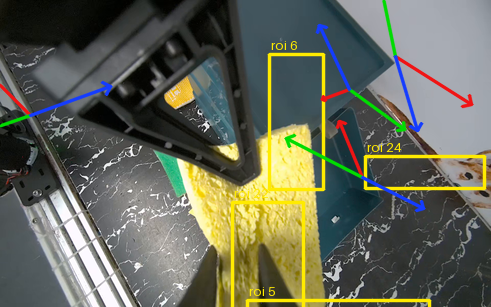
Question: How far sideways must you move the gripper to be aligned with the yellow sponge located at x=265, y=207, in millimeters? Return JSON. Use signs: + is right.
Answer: {"right_mm": 15}

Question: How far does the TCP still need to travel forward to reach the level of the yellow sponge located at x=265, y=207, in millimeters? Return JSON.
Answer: {"value_mm": 15}

